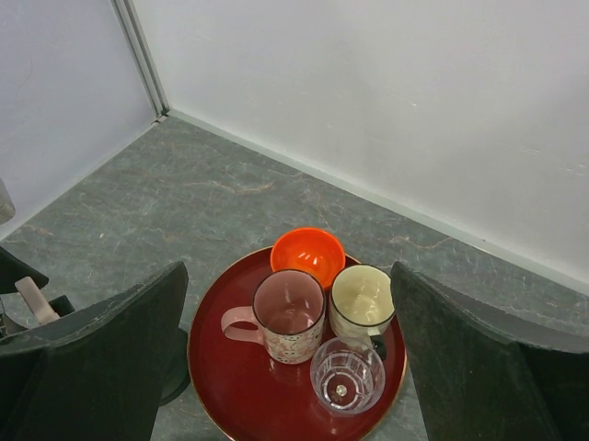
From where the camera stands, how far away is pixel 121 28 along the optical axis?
2.447ft

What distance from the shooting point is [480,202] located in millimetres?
587

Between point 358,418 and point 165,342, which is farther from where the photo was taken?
point 358,418

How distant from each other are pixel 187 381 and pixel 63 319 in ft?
1.464

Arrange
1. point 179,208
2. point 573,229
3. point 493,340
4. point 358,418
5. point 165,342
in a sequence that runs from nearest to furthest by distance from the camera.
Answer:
point 493,340 → point 165,342 → point 358,418 → point 573,229 → point 179,208

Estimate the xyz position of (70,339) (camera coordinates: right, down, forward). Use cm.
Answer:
(-4.8, 2.5, 7.6)

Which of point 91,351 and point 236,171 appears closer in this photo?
point 91,351

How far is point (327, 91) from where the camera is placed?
0.607m

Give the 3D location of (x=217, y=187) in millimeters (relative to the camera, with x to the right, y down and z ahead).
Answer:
(-149, -66, 713)

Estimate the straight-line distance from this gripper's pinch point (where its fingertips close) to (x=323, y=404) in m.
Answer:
0.376

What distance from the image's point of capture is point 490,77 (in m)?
0.452

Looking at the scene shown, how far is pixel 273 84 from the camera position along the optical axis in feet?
2.170

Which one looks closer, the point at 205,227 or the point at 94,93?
the point at 205,227

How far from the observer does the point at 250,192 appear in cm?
70.3

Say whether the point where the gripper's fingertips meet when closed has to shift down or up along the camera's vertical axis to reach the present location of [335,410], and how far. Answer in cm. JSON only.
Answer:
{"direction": "down", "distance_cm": 20.6}

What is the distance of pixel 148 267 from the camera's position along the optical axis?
0.605 m

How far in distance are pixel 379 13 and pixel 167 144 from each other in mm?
522

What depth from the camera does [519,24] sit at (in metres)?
0.400

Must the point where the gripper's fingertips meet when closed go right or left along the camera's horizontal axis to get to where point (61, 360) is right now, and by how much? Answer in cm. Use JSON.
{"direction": "left", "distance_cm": 4.3}

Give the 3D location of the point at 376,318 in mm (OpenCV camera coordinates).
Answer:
(119, 137, 507)

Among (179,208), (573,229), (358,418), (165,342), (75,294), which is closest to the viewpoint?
(165,342)

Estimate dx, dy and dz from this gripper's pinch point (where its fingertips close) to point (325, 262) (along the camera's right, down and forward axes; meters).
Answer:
(0.052, 0.042, 0.405)

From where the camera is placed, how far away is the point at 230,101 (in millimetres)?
764

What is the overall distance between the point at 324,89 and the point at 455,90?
0.212 meters

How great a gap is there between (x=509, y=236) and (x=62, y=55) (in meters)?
0.873

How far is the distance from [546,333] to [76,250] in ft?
2.316

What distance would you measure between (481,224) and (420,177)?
13.3 cm
